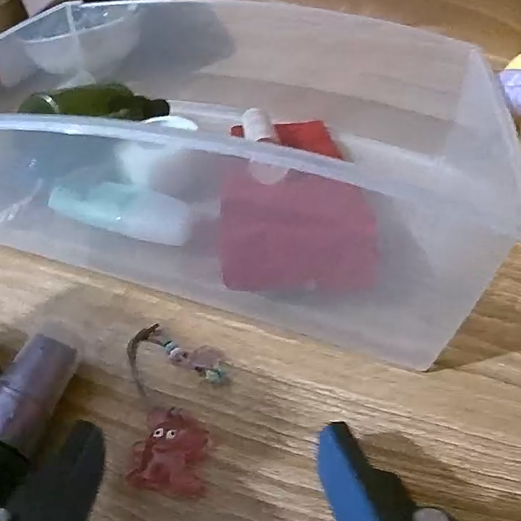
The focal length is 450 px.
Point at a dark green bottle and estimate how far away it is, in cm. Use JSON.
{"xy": [113, 101], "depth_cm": 19.4}
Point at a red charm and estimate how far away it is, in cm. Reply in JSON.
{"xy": [165, 462], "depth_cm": 13.2}
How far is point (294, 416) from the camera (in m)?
0.139
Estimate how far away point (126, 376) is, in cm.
15.2
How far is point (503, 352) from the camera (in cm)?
14.6
